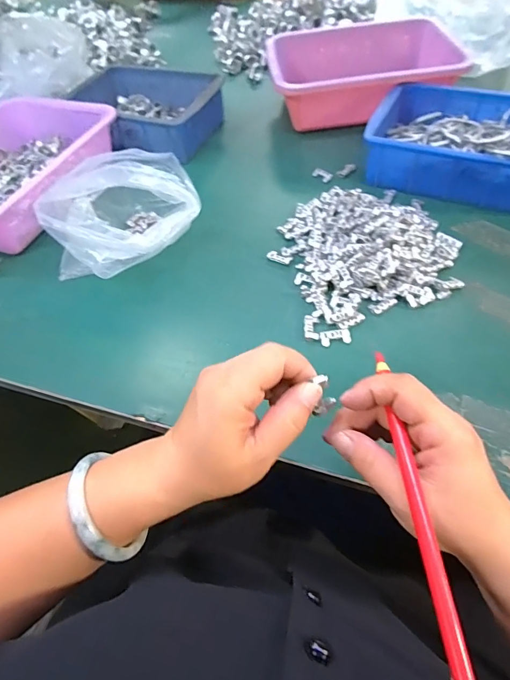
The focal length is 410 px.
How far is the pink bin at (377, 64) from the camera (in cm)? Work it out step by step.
Edges: (274, 86), (471, 61)
Real size ≈ 33.9 cm
Size in pixels = sqrt((471 - 274)^2 + (86 - 61)^2) = 199 px
Distance from the camera = focal length * real size / size in pixels = 410 * 33.9 / 199 = 69.8 cm
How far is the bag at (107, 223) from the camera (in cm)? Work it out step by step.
Edges: (54, 240), (187, 174)
Real size ≈ 18.3 cm
Size in pixels = sqrt((187 - 54)^2 + (240 - 174)^2) = 148 px
Distance from the camera = focal length * real size / size in pixels = 410 * 18.3 / 148 = 50.7 cm
